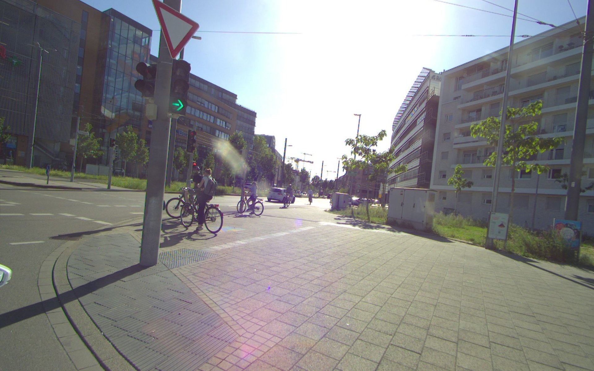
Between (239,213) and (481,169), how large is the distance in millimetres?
36745

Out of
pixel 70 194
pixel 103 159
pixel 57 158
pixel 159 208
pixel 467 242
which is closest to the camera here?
pixel 159 208

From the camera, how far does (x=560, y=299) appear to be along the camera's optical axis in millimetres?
5160

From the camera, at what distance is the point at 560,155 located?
103 feet

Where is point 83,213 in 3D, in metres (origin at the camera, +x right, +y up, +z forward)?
(-6.67, -0.60, 9.51)

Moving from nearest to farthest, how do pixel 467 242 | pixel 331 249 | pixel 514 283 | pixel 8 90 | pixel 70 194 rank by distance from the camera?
pixel 514 283 → pixel 331 249 → pixel 467 242 → pixel 70 194 → pixel 8 90

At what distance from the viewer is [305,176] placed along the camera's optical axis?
217 ft

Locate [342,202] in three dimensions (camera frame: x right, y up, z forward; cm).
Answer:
(345, -62, 2418)

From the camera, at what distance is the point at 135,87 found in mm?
4824

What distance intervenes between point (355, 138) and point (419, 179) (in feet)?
115

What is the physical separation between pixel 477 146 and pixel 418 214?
107ft

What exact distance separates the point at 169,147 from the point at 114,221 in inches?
215

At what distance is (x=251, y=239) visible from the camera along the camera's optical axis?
790 cm

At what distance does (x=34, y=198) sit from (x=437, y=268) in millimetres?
13784

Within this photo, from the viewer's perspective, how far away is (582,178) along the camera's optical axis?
9.49 meters

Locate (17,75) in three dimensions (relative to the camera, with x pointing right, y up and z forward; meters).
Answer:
(-40.44, 16.36, 43.89)

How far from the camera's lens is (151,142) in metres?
4.80

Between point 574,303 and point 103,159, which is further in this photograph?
point 103,159

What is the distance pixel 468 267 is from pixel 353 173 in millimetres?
21636

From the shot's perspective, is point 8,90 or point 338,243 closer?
point 338,243

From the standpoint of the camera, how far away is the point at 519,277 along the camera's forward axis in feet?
21.4

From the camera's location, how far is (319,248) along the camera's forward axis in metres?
7.61

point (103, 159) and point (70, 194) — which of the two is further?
point (103, 159)
